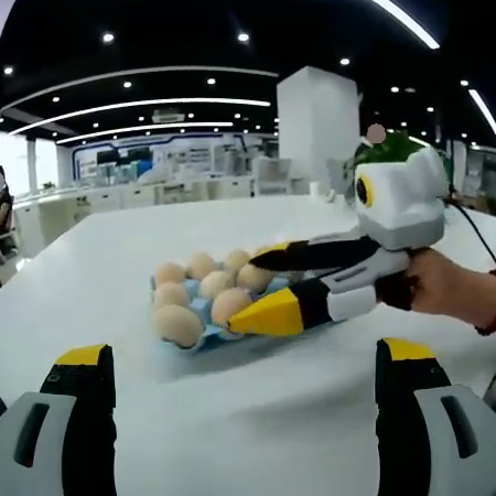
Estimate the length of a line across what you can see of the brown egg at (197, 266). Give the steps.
Real span ≈ 3.8 cm
Endpoints: (187, 274), (211, 258)
Span in pixels = √((211 - 187)² + (274 - 258)²) = 29 px
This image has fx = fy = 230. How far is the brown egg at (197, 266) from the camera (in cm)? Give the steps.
Depth = focal length · real span / span in pixels = 230 · 3.8 / 29 = 30.1 cm
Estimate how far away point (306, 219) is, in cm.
74.7
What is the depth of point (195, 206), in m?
1.023
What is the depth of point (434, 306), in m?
0.150
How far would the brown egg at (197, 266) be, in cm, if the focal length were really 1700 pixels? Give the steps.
Depth = focal length · real span / span in pixels = 1700 · 3.8 / 29 = 222.8 cm
